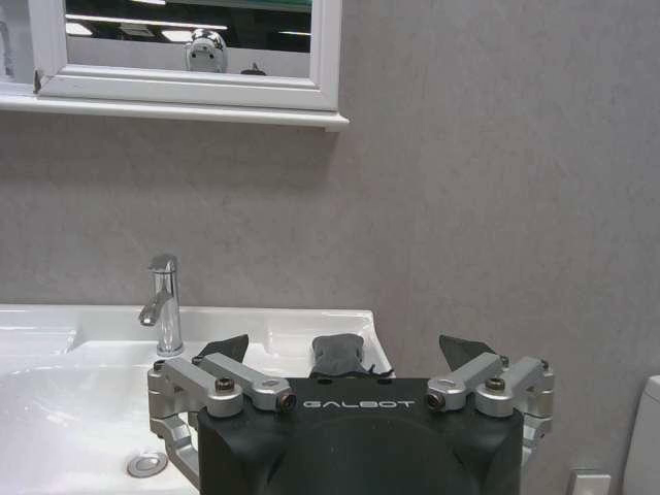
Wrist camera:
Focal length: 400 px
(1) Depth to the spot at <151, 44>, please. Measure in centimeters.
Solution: 66.9
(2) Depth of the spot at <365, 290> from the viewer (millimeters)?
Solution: 870
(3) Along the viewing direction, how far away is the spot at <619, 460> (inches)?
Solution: 39.7
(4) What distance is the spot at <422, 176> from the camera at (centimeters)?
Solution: 83.1
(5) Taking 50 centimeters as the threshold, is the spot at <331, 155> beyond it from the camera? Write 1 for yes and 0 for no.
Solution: 1
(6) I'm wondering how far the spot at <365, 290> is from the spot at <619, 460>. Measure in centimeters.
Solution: 80.3
